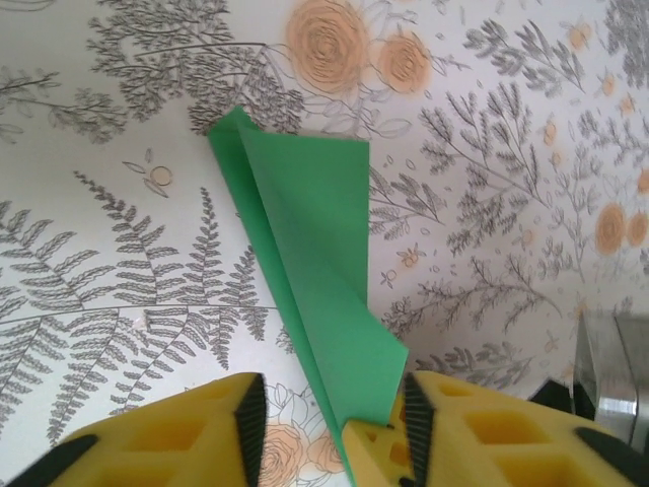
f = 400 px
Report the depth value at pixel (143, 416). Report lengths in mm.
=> roughly 70 mm
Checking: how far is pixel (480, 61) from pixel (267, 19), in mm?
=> roughly 122 mm
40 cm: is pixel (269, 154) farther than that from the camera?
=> no
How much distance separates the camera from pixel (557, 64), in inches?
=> roughly 9.6 in
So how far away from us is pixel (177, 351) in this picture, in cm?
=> roughly 16.3 cm
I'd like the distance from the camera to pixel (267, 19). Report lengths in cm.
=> roughly 16.0 cm
